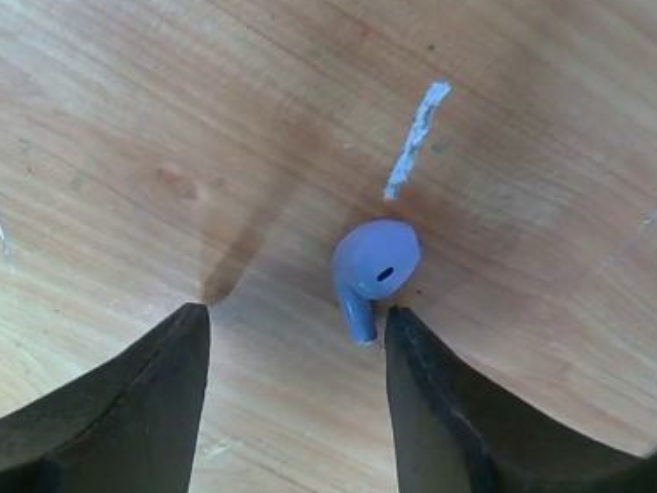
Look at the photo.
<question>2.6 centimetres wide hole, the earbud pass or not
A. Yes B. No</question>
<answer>A</answer>
